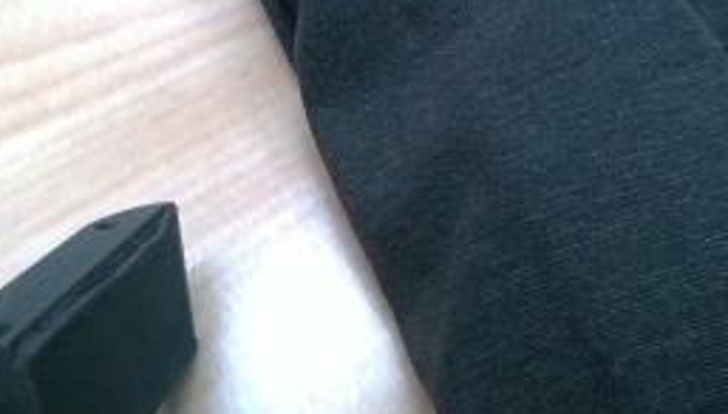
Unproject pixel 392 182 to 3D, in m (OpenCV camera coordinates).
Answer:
(0.004, -0.003, 0.091)

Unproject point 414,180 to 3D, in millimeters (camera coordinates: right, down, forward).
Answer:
(8, -4, 89)

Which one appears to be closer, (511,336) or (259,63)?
(511,336)

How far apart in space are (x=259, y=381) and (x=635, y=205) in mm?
62

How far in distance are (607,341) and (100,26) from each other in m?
0.112

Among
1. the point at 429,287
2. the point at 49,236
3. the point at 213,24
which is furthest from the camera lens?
the point at 213,24

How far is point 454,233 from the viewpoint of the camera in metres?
0.084

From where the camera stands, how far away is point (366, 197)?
9.4 cm

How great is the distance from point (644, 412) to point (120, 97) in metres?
0.104

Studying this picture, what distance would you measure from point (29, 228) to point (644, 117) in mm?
98

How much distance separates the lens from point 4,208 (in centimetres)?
11.0

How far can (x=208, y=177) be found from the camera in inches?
4.47

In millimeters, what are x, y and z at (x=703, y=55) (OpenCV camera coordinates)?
(41, -18, 72)

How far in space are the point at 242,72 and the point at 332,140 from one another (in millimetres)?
33

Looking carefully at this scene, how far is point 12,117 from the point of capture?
0.119 meters

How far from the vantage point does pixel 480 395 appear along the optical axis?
76mm

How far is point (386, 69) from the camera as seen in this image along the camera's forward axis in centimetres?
9.8

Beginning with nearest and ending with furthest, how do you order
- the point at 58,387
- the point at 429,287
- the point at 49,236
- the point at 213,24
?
the point at 58,387 < the point at 429,287 < the point at 49,236 < the point at 213,24

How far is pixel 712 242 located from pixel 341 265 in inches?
2.36

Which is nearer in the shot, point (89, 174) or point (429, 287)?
point (429, 287)

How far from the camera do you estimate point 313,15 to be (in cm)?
10.2

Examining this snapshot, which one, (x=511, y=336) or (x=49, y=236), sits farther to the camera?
(x=49, y=236)

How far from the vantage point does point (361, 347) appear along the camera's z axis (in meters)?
0.100
